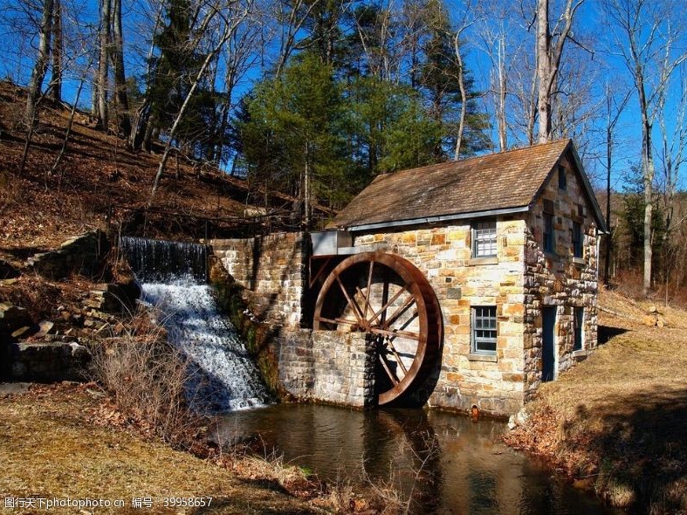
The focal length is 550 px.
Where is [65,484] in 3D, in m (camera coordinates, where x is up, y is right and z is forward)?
(-1.94, -2.37, 4.71)

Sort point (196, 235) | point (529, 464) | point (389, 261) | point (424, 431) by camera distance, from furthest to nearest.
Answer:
1. point (196, 235)
2. point (389, 261)
3. point (424, 431)
4. point (529, 464)

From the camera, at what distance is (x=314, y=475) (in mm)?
7353

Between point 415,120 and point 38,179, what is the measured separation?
12.3 meters

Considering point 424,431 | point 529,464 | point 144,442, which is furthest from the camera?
point 424,431

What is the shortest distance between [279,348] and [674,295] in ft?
69.2

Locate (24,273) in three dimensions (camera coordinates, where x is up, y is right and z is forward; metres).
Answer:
(-0.32, -6.37, 11.02)

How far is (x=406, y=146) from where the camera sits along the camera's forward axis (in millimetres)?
19417

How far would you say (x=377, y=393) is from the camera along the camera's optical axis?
12.4 meters

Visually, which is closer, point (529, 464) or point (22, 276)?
point (529, 464)

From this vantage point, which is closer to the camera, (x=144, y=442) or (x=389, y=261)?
(x=144, y=442)

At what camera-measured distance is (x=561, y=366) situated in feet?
40.1

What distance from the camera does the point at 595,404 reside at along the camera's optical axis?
914 centimetres

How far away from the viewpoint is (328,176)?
19.1 m

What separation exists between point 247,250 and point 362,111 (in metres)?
7.59

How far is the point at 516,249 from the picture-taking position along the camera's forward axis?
11085 millimetres

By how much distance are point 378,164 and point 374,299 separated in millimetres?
7639

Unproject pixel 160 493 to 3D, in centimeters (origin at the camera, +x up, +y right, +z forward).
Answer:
(-204, -158, 477)

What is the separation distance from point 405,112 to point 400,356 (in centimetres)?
1027

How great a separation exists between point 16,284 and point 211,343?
166 inches

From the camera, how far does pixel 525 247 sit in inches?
434

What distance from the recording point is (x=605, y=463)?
745 cm

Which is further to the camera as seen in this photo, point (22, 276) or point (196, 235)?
point (196, 235)
